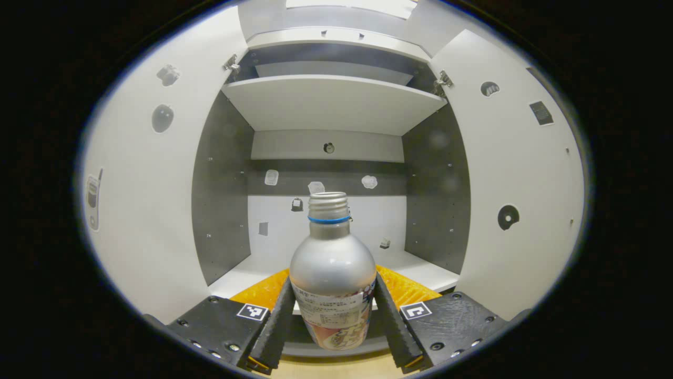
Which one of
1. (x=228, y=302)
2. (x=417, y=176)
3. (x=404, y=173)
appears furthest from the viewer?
(x=404, y=173)

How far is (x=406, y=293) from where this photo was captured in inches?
3.47

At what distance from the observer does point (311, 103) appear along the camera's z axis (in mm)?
327

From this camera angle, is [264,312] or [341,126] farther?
[341,126]

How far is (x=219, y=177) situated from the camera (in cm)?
27.4

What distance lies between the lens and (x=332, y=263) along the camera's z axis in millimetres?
91

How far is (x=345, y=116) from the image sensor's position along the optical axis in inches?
15.55

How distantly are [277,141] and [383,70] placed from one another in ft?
1.300

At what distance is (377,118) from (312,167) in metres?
0.236

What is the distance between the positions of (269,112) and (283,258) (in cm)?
44.5

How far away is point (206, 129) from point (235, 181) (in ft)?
0.580

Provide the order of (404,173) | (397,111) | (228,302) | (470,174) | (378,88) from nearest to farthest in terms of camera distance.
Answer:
(228,302), (470,174), (378,88), (397,111), (404,173)

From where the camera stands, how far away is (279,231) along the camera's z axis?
0.437 m

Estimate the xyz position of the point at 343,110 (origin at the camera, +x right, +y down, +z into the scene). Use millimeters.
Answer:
(20, -227, 366)

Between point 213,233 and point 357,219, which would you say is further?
point 357,219

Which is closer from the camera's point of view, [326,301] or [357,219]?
[326,301]

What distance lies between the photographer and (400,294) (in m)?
0.088

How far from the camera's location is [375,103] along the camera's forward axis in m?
0.326

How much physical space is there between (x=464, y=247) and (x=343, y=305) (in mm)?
285

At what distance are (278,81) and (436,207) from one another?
456 millimetres

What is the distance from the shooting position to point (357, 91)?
11.07 inches

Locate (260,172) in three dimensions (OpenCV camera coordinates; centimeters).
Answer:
(-21.2, -6.6, 44.0)

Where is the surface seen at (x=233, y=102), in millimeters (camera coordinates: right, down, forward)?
(-225, -227, 270)
